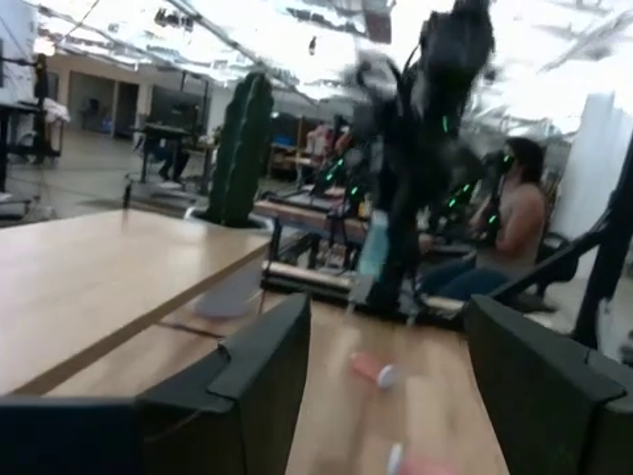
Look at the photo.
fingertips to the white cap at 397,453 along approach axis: 22 cm
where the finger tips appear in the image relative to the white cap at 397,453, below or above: Above
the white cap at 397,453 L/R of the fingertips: Right
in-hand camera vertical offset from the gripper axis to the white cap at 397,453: 27 cm down
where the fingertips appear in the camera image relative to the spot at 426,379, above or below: Above
